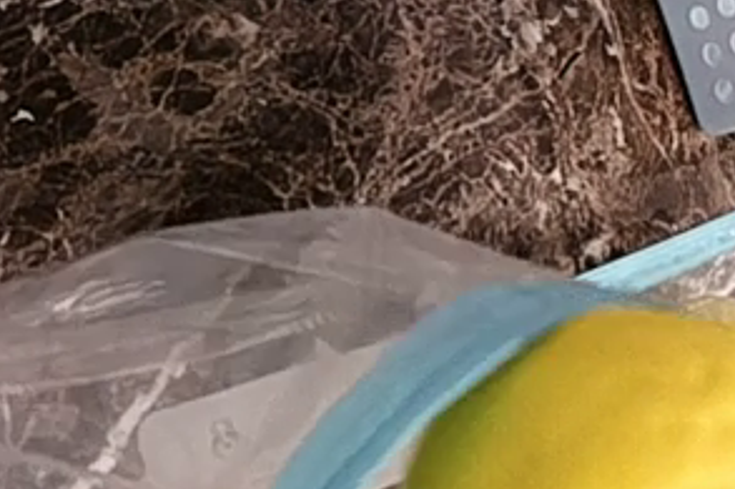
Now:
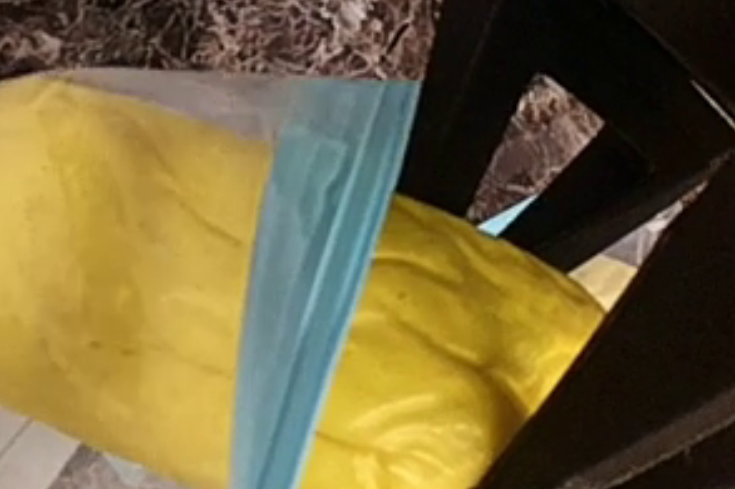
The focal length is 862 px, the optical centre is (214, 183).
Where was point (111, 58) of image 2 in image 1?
[304, 50]
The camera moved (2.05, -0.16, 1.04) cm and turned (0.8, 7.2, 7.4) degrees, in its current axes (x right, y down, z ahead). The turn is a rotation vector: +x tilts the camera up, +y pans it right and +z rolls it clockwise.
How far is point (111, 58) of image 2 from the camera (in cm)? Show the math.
In image 1: (304, 50)
Lens distortion: small
With the camera's turn undone = (304, 50) rotated by (-0.8, -7.2, -7.4) degrees = (179, 59)
Disparity in x = 179 - 111 = 68 px
Pixels from centre = 179 - 214 = -35 px
Depth = (focal length · move right - pixels from centre · move ahead) / disparity = (862 · 2.05 - (-35) · 1.04) / 68 = (1767.1 - (-36.4)) / 68 = 1803.5 / 68 = 26.5 cm
